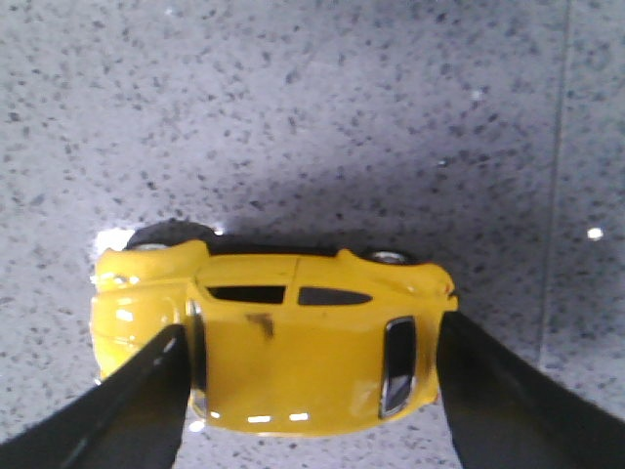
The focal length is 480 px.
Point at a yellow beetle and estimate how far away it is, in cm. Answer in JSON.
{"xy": [311, 344], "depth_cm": 10.9}
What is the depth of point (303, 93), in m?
0.140
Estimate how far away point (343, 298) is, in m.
0.115
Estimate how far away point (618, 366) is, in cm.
15.2
